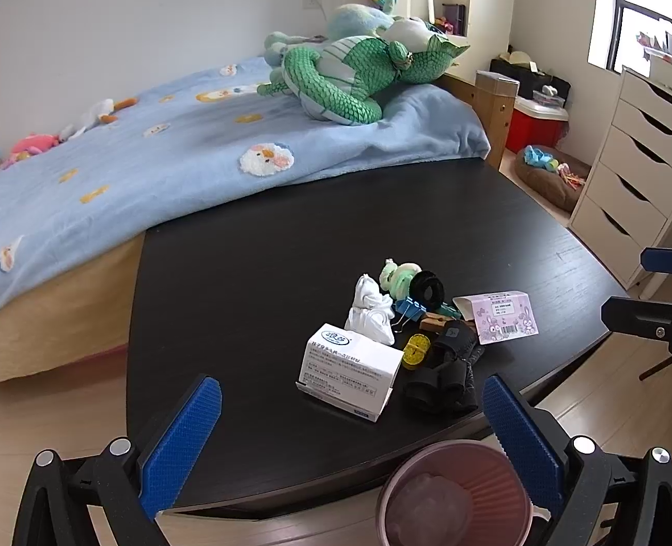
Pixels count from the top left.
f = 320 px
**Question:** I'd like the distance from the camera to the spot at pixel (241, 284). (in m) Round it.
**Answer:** 0.33 m.

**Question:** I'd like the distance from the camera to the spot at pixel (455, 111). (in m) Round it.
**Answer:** 0.51 m.

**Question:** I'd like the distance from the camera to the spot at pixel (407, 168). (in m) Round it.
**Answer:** 0.49 m.

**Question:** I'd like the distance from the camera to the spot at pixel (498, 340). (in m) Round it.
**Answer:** 0.24 m.

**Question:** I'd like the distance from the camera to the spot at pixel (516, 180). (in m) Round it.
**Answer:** 1.22 m.

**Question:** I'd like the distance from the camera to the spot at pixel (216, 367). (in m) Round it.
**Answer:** 0.26 m.

